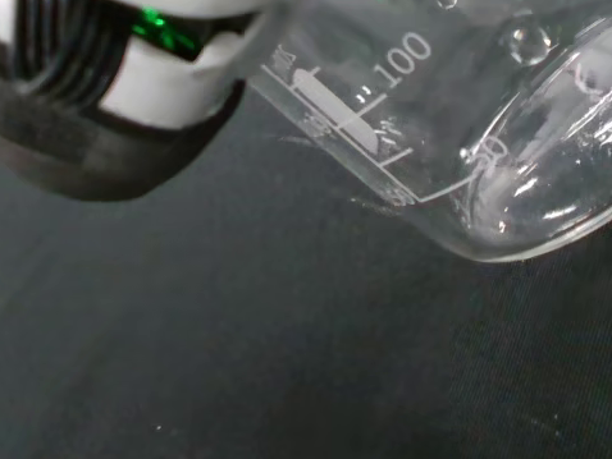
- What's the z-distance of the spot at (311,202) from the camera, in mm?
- 243 millimeters.
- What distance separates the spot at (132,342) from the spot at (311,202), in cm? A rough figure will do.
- 8 centimeters.
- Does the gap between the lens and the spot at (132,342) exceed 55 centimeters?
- No.
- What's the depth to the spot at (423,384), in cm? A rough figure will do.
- 16 centimeters.
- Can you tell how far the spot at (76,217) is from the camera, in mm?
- 372 millimeters.
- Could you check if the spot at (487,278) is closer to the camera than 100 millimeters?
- No.
